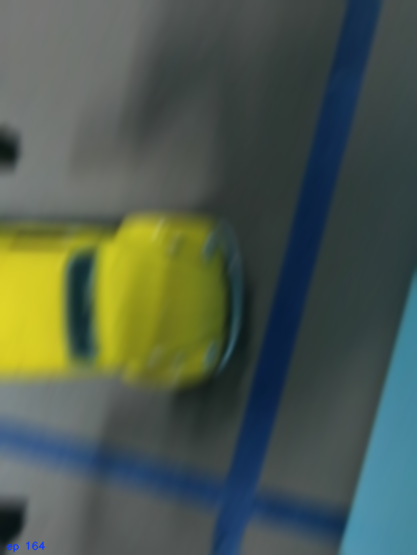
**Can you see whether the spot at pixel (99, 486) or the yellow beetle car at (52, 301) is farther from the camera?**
spot at pixel (99, 486)

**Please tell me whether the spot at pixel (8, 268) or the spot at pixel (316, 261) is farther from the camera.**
spot at pixel (316, 261)

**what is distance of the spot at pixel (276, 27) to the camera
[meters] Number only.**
0.169

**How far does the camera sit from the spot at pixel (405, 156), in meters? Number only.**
0.169

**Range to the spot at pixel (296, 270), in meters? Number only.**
0.173

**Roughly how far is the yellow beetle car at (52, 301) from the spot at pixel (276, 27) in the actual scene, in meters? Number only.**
0.106

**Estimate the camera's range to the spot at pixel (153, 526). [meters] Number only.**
0.181

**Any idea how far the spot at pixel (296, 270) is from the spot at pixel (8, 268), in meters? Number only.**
0.086

